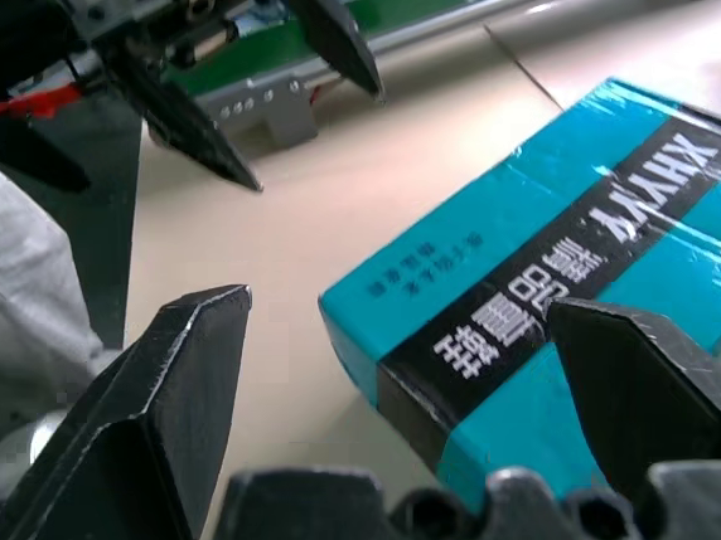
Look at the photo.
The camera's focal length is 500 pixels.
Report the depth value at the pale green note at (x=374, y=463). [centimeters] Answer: Not found
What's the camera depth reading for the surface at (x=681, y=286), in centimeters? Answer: 20.0 cm
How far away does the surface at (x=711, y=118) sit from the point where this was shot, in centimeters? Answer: 25.4 cm
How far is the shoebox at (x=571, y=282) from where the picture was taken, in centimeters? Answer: 20.9 cm
